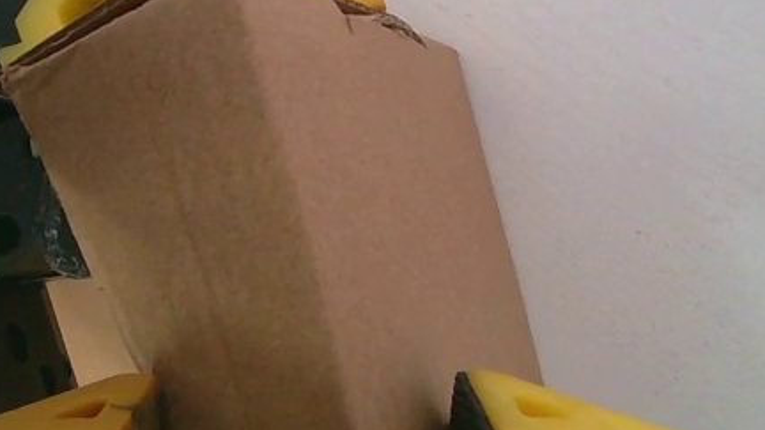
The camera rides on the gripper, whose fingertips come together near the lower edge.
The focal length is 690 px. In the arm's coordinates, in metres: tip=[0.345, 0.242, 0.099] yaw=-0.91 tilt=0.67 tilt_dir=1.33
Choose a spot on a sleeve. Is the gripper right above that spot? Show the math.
Sleeve: at (301, 261)
Spot straight below the gripper: (312, 417)
Offset right in the image: about 0.006 m
Offset up in the image: about 0.023 m
Image right, in the arm's axes = (cos(yaw), sin(yaw)) = (cos(-0.91), sin(-0.91)) = (0.614, -0.790)
Image up, in the arm's axes = (-sin(yaw), cos(yaw)) = (0.790, 0.614)
Move = offset right * image right + offset up * image up = 0.006 * (0.614, -0.790) + 0.023 * (0.790, 0.614) = (0.022, 0.009) m
Target = tip + move = (0.345, 0.242) + (0.022, 0.009) = (0.367, 0.251) m
Distance to move = sqrt(0.022^2 + 0.009^2) = 0.024 m
Lined up (within 0.02 m)? 0.024 >= 0.02, so no
